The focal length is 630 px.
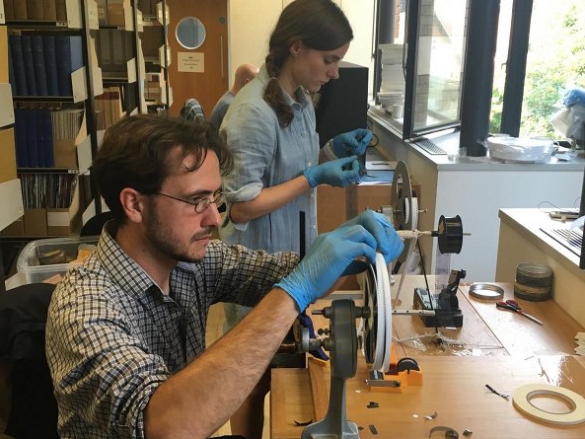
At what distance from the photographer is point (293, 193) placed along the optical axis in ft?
6.16

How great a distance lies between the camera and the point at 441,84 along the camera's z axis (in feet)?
12.7

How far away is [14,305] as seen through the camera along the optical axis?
1228 millimetres

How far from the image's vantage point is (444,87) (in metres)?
3.88

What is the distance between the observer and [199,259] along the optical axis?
1229 mm

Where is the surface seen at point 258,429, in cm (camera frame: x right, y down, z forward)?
(-10, 62, 186)

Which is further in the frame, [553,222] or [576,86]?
[576,86]

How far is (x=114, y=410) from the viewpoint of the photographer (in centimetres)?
91

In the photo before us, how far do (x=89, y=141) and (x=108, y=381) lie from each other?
8.69 feet

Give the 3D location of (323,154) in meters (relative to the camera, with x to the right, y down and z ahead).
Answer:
(0.13, -0.28, 2.68)

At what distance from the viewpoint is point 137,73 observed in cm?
438

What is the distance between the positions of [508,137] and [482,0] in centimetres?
66

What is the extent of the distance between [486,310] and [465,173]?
3.78 ft

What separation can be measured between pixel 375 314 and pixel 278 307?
0.55 ft

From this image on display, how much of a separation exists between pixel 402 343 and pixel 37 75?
2370 mm

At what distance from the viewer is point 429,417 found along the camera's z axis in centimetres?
123

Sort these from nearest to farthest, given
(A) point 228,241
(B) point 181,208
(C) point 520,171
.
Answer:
1. (B) point 181,208
2. (A) point 228,241
3. (C) point 520,171

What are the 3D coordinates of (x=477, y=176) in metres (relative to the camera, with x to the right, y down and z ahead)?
(0.84, -0.20, 2.85)

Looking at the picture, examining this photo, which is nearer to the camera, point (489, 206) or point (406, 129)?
point (489, 206)

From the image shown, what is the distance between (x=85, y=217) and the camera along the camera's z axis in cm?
349

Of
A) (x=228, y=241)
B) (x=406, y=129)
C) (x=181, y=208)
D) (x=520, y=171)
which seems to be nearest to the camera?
(x=181, y=208)

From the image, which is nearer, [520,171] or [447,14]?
[520,171]

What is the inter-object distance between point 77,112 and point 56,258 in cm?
103
